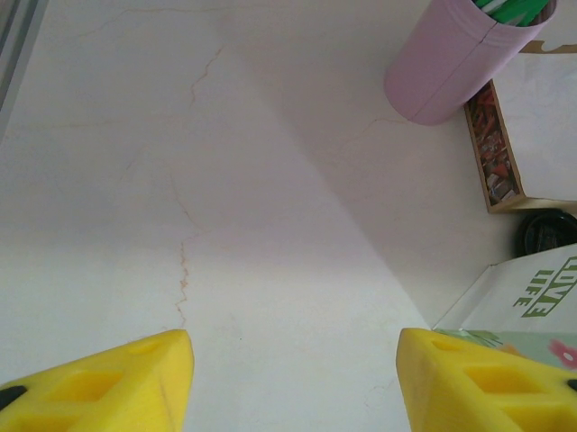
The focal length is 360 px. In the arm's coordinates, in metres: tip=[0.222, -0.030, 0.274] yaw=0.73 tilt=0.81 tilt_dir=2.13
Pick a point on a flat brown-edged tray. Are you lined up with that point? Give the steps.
Flat brown-edged tray: pixel (495, 148)
Spot straight below the gripper: (245, 343)
Gap right in the picture: about 0.281 m
Gap up in the picture: about 0.212 m
Picture right, in the arm's axes = (cos(yaw), sin(yaw)) = (cos(0.73), sin(0.73)) = (0.745, 0.667)
Picture up, in the arm's axes = (-sin(yaw), cos(yaw)) = (-0.667, 0.745)
Move = gap right * picture right + gap up * picture up = 0.281 * (0.745, 0.667) + 0.212 * (-0.667, 0.745) = (0.068, 0.345) m
New position = tip + move = (0.222, -0.030) + (0.068, 0.345) = (0.290, 0.315) m
Length of the move = sqrt(0.068^2 + 0.345^2) = 0.352 m
Lined up (within 0.02 m)? 0.352 >= 0.02, so no
